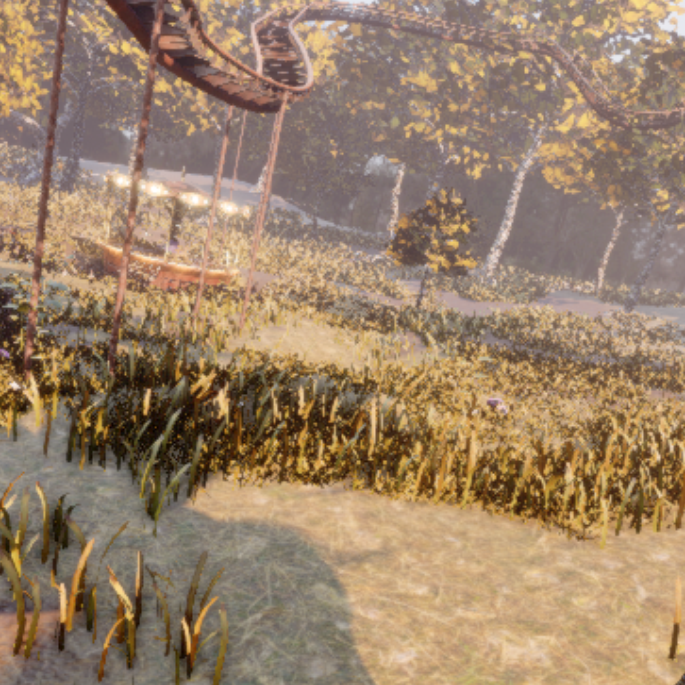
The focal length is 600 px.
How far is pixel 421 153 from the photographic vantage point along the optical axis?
8194 cm

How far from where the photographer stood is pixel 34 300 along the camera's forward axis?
15.1 metres

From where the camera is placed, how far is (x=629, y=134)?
140 ft

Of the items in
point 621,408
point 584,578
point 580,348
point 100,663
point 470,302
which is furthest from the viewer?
point 470,302

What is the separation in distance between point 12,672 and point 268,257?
44.6 m

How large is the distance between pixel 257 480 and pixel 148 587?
3361mm

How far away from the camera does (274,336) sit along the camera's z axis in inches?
992

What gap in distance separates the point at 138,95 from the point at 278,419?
75.7 meters

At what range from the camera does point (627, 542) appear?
946cm

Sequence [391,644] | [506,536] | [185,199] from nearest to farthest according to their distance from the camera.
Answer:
[391,644] → [506,536] → [185,199]

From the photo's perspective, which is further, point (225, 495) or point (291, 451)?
point (291, 451)

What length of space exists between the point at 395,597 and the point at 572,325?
1343 inches

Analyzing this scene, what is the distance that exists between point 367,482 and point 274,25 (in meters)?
40.8

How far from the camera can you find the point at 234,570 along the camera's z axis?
784cm

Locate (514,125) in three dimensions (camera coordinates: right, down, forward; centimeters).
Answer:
(1908, -2344, 6784)

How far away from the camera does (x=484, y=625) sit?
708cm

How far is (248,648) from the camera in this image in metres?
6.40

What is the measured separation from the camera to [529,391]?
20430mm

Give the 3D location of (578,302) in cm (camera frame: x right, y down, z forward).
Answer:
(2110, -331, 5310)

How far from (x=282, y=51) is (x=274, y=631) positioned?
97.2 feet

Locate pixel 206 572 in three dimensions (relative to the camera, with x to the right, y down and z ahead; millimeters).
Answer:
(-1748, 3021, 7710)

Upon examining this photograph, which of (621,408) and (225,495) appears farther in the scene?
(621,408)

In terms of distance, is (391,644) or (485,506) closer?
(391,644)
